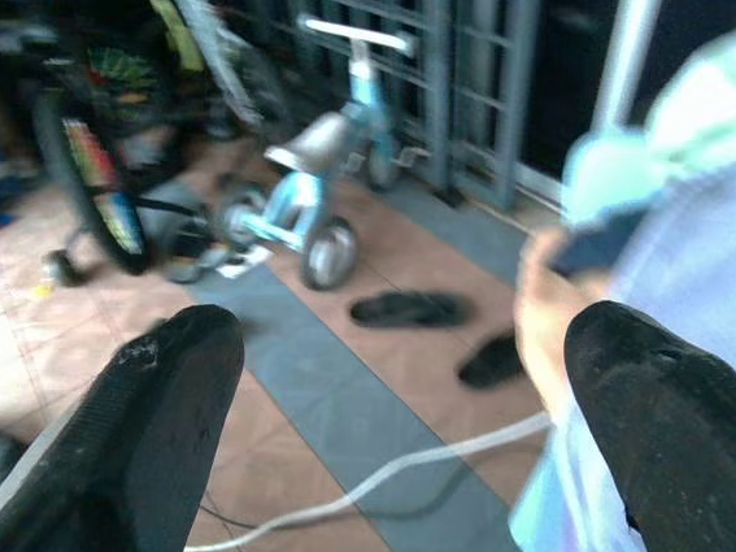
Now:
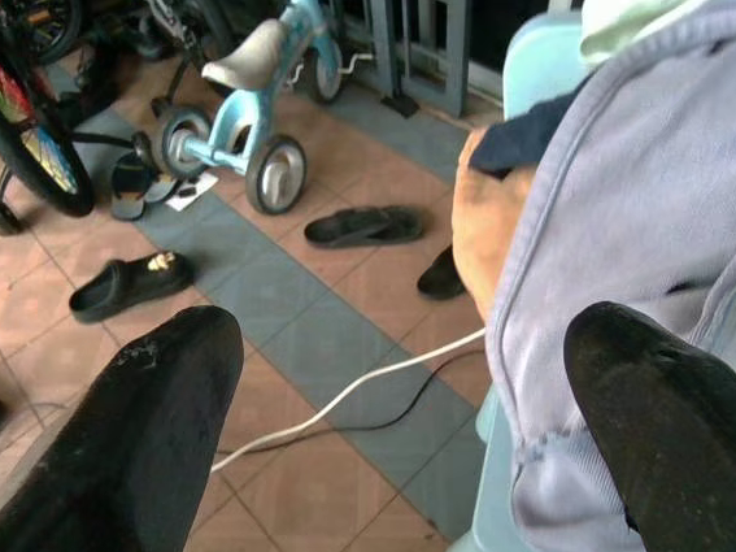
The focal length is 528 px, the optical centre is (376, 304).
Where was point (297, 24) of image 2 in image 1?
[357, 117]
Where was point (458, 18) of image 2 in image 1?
[511, 124]
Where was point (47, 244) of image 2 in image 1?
[102, 299]
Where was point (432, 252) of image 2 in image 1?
[473, 341]
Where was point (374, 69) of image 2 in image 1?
[429, 164]
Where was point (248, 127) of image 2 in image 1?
[301, 207]
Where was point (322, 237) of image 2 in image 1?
[365, 316]
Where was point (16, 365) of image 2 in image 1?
[53, 413]
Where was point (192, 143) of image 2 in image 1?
[247, 217]
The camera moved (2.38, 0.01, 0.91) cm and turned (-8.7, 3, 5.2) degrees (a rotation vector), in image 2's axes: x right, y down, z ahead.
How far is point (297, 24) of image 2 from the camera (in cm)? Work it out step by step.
In image 1: (357, 117)
Lens distortion: small
Without the rotation = (357, 117) rotated by (8.7, -3, -5.2) degrees = (305, 24)
Disparity in x = 305 − 297 = 8 px, too small to triangulate
Depth ≈ 111.3 cm
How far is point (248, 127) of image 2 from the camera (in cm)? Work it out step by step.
In image 1: (301, 207)
Lens distortion: small
Without the rotation = (301, 207) rotated by (8.7, -3, -5.2) degrees = (256, 129)
Disparity in x = 256 − 248 = 8 px, too small to triangulate
Depth ≈ 115.5 cm
